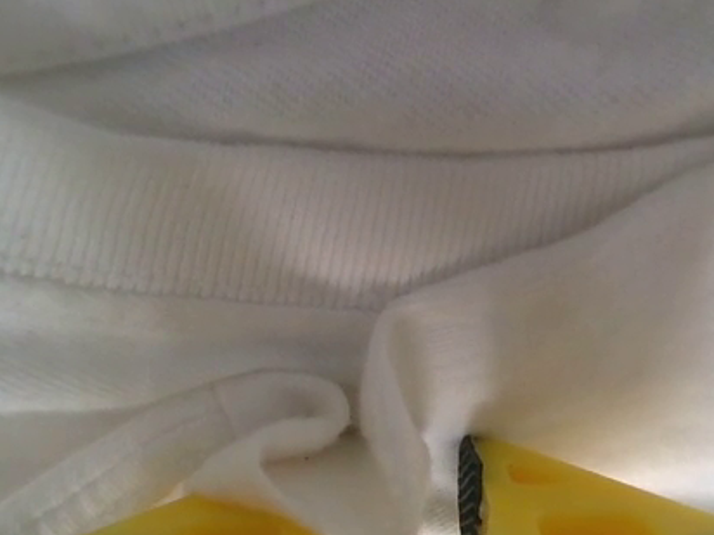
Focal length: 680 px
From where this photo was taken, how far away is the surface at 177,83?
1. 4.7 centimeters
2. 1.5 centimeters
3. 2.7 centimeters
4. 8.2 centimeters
4
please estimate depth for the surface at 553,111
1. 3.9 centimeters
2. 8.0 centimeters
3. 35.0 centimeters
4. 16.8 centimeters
2
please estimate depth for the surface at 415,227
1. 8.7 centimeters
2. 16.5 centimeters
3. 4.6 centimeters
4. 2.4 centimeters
1
